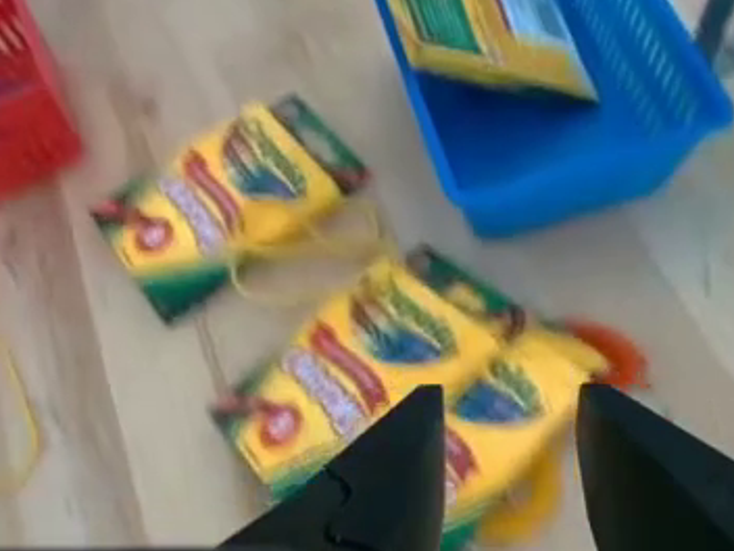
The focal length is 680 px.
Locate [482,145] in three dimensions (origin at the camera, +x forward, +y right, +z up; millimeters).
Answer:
(321, 56, 62)

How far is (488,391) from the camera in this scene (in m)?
0.243

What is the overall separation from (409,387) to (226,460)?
0.085m

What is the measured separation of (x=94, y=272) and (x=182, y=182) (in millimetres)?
58

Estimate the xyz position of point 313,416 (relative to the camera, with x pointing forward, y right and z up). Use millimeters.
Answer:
(252, -19, -52)

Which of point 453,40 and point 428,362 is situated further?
point 453,40

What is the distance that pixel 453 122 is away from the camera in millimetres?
329

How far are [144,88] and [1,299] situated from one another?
13.1 centimetres

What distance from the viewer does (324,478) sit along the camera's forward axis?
0.072 meters

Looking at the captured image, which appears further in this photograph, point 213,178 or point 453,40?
point 213,178

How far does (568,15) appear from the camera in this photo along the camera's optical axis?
1.131ft

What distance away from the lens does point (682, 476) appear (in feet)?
0.221

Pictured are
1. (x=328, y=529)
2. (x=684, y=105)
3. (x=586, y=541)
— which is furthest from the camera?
(x=684, y=105)

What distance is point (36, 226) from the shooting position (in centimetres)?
34.7

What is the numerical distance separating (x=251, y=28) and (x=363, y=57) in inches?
2.74

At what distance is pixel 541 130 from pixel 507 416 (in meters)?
0.148

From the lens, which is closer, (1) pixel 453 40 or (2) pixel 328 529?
(2) pixel 328 529

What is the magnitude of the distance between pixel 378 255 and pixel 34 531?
0.177 metres

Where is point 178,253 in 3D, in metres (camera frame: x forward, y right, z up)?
(0.312, -0.083, 0.010)

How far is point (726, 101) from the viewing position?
0.788 feet

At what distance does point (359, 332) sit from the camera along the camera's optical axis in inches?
10.62

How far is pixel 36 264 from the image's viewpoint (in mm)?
336

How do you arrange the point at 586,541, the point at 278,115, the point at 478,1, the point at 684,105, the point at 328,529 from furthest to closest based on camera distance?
the point at 278,115 > the point at 478,1 > the point at 684,105 > the point at 586,541 > the point at 328,529
